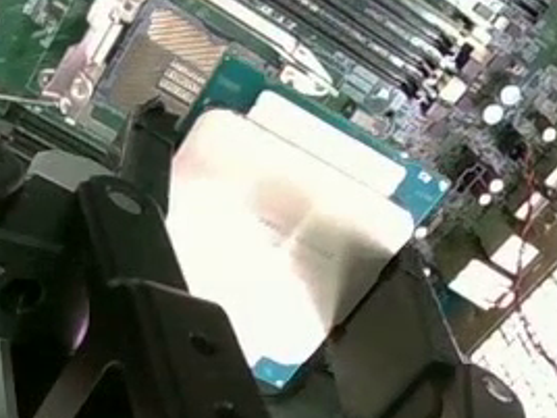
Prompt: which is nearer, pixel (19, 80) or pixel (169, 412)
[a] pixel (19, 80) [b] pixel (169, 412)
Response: b

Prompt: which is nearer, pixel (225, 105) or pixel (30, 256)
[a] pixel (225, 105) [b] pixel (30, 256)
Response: b

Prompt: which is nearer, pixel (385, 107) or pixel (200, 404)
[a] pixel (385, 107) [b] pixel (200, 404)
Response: b

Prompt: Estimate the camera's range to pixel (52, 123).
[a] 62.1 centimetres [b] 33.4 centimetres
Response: b

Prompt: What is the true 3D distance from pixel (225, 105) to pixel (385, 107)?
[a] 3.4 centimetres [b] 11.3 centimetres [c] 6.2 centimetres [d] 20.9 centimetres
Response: d

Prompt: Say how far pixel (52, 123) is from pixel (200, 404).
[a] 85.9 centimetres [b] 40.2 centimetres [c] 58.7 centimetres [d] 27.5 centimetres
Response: d

